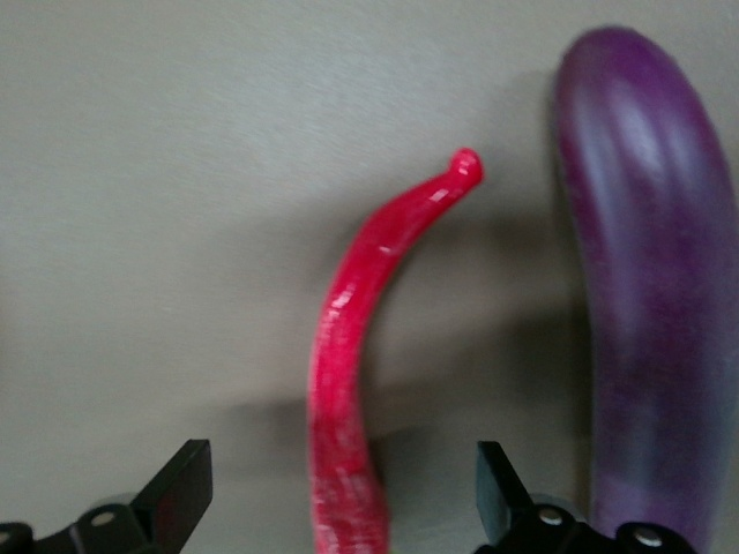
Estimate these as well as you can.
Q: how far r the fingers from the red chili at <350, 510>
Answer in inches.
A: 0.9 inches.
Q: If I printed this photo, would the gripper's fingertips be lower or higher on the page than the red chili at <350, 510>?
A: Higher.
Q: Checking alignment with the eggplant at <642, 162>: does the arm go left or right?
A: Right.
